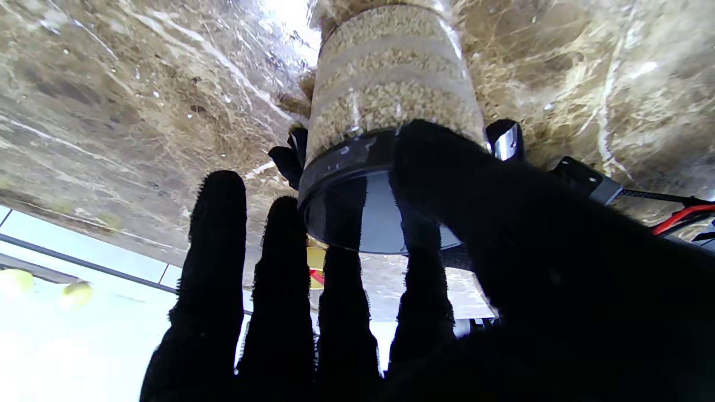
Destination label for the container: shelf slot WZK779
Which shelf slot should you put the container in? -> Slot WZK779
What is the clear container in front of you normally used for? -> Storing dry food
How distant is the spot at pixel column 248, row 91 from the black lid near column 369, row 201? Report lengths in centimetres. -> About 12 centimetres
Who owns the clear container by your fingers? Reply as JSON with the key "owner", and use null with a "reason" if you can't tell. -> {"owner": null, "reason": "The photo doesn't show who owns the container."}
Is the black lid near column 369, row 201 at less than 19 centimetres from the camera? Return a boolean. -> True
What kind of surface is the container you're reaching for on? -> It is on a glossy brown stone-look surface with pale, marble-like veins.
